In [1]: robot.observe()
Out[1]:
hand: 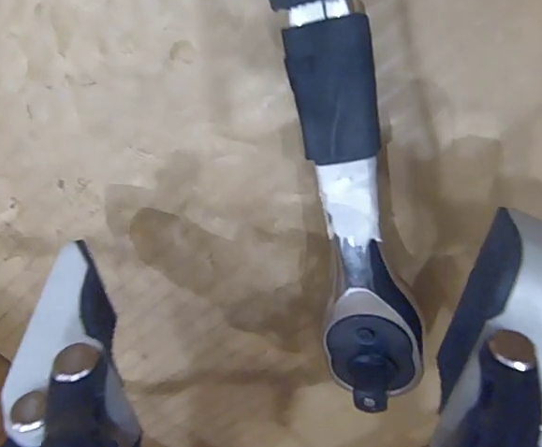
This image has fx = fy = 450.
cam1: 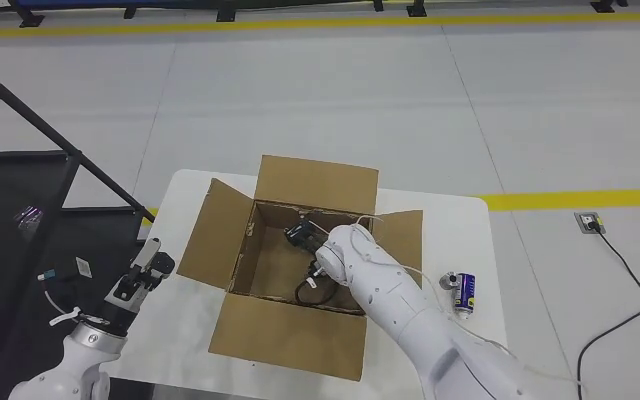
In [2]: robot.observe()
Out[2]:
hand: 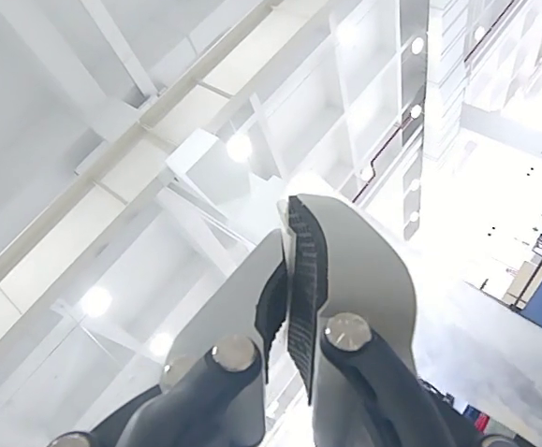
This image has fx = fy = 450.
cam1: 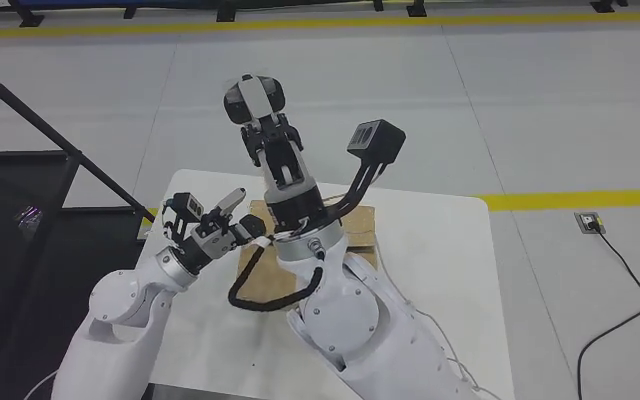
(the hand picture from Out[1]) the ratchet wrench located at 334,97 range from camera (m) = 0.100
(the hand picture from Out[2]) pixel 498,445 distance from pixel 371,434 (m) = 0.020
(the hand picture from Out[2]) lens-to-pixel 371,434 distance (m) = 0.074
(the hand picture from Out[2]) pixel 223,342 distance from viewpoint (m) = 0.086
